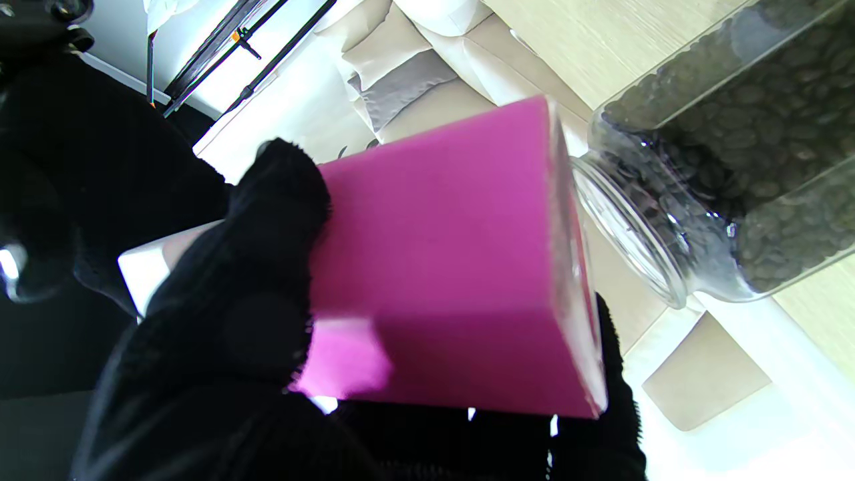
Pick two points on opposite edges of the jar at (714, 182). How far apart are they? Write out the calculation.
Actual size ≈ 12.2 cm
Opposite edges: (714, 26), (714, 296)
Size in pixels = 296 - 26 = 270 px
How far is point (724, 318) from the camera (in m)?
0.428
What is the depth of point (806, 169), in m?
0.127
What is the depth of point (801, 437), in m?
0.374
